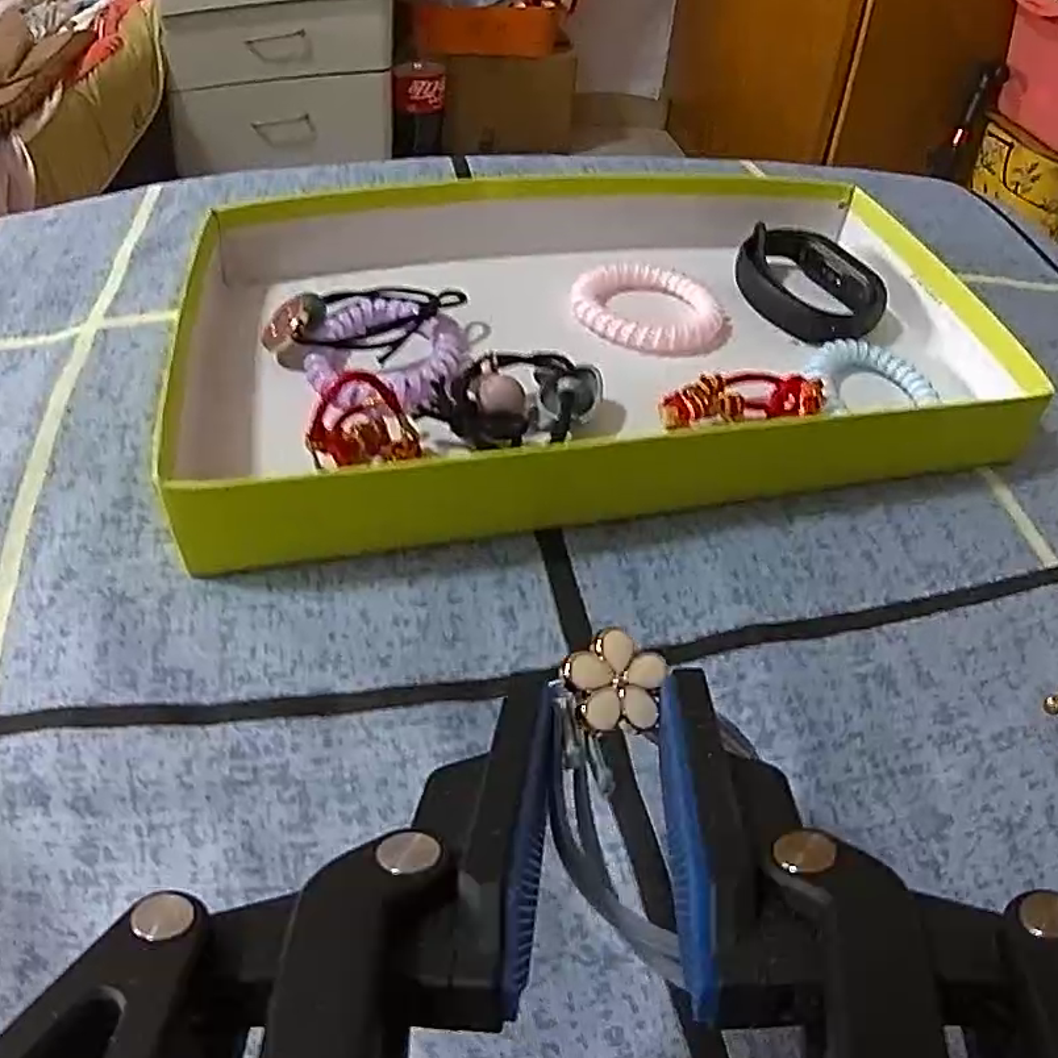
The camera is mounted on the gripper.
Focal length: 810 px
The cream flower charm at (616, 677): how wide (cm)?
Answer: 1.5 cm
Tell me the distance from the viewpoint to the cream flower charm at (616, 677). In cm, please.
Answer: Around 11.8 cm.
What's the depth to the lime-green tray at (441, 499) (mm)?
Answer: I'd say 194 mm.
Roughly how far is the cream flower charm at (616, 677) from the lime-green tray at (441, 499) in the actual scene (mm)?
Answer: Estimated: 90 mm.
